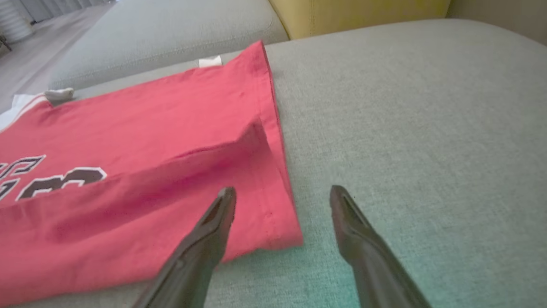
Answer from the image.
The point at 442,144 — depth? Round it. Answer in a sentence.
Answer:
In this image, the depth of the point at 442,144 is roughly 0.17 m.
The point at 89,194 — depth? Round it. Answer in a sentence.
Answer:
In this image, the depth of the point at 89,194 is roughly 0.14 m.
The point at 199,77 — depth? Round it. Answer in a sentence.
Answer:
In this image, the depth of the point at 199,77 is roughly 0.27 m.
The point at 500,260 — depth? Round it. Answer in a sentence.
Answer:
In this image, the depth of the point at 500,260 is roughly 0.11 m.
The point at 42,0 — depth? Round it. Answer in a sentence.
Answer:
In this image, the depth of the point at 42,0 is roughly 2.91 m.
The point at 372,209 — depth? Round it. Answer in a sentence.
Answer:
In this image, the depth of the point at 372,209 is roughly 0.14 m.
